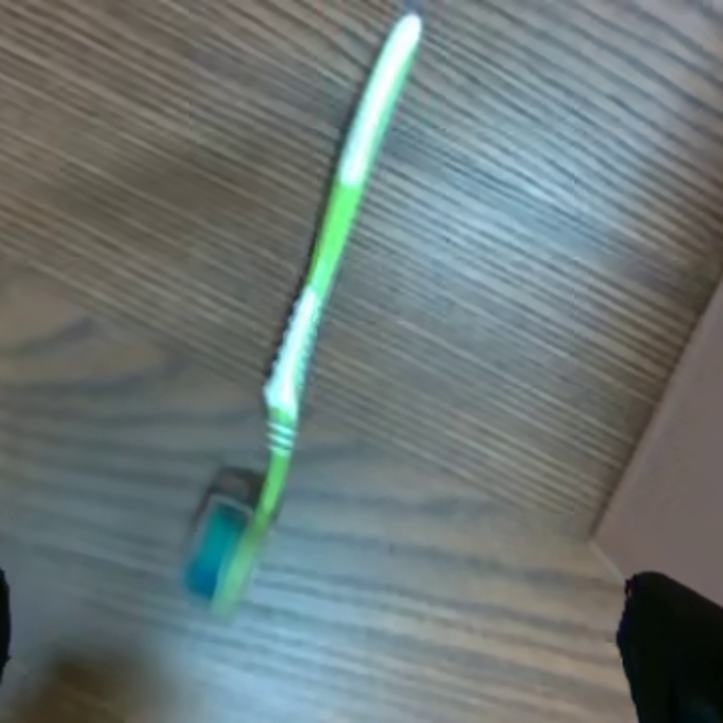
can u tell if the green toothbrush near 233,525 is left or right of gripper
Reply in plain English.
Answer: With respect to the fingers, the green toothbrush near 233,525 is located on the left.
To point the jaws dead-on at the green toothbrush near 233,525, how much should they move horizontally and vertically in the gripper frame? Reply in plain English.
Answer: In the end effector's frame, pointing the fingers straight at the green toothbrush near 233,525 calls for a shift of 27mm left and 68mm down.
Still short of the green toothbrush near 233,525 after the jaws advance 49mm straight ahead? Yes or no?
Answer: Yes.
